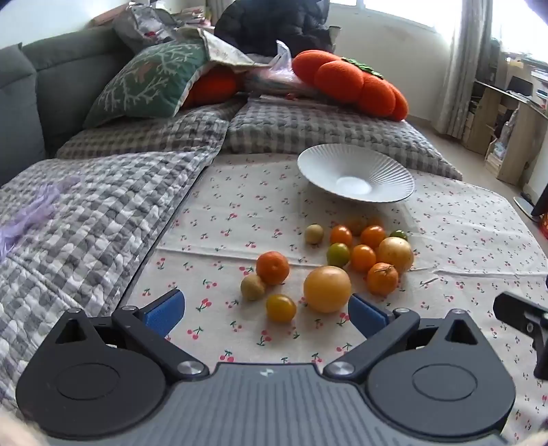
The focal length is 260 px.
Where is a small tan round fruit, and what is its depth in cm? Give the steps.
Pixel: (252, 287)
Edges: (245, 277), (259, 298)
Apparent span = sqrt((259 - 245)**2 + (298 - 277)**2) = 25 px
Physical span ~ 2.8 cm
Depth = focal length * physical span / apparent span = 260 * 2.8 / 25 = 29.1 cm
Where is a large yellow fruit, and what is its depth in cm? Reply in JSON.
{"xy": [328, 287], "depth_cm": 24.5}
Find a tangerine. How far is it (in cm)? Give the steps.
Pixel: (273, 265)
Edges: (260, 255), (284, 279)
Apparent span = sqrt((284 - 260)**2 + (279 - 255)**2) = 34 px
Physical span ~ 3.9 cm
Depth = focal length * physical span / apparent span = 260 * 3.9 / 34 = 29.8 cm
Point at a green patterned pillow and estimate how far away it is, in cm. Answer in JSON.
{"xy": [154, 82], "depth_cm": 53.2}
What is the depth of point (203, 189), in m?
0.47
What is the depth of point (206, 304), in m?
0.27
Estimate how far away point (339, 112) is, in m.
0.65
